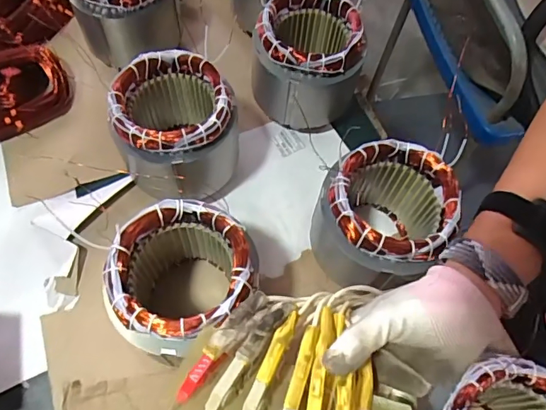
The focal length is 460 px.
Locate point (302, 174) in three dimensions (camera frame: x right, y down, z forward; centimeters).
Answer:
(4.4, -4.7, 68.4)

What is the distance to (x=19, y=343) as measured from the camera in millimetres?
573

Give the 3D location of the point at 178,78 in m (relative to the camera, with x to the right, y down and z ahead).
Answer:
(-0.124, -0.166, 0.592)

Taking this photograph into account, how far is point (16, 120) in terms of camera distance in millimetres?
675

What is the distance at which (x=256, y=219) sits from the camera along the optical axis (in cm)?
64.6

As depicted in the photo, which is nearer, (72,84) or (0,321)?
(0,321)

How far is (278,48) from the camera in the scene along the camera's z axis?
0.580 metres

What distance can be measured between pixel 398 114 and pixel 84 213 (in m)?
1.113

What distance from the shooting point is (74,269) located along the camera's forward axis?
1.952 ft

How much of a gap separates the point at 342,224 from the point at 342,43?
303mm

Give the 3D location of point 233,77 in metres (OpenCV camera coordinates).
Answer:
(-0.066, -0.214, 0.763)

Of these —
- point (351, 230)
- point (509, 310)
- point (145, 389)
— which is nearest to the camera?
point (509, 310)

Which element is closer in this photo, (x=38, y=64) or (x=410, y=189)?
(x=410, y=189)

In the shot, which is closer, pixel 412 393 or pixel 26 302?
pixel 412 393

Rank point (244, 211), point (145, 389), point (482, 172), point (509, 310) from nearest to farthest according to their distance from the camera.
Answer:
point (509, 310) → point (145, 389) → point (244, 211) → point (482, 172)

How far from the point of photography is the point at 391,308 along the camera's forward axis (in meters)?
0.346

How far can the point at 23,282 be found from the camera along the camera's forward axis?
0.602 meters

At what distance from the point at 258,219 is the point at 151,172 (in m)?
0.167

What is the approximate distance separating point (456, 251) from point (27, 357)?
501 millimetres

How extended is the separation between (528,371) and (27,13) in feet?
2.760

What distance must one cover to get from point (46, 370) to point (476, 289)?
0.488 meters

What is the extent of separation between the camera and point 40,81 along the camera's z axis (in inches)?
28.29

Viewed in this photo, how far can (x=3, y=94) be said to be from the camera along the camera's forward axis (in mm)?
687
